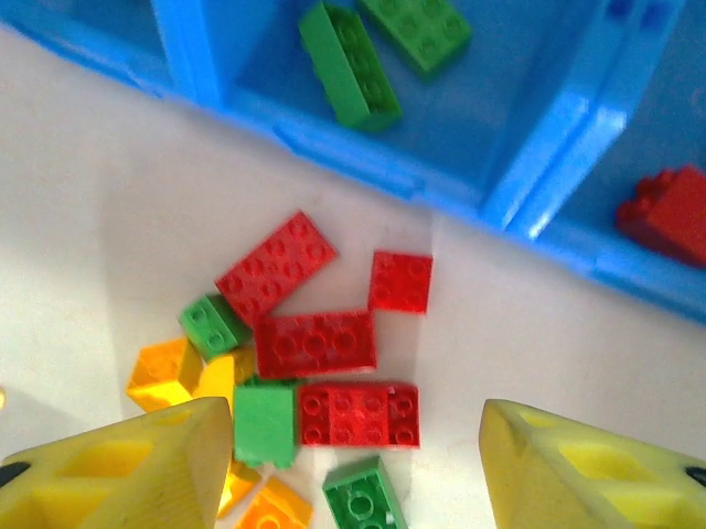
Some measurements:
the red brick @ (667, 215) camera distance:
0.197 m
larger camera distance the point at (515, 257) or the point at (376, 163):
the point at (515, 257)
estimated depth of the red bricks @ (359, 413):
0.227 m
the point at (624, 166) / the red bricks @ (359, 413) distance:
0.192 m
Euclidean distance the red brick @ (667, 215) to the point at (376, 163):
0.136 m
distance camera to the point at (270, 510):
0.232 m
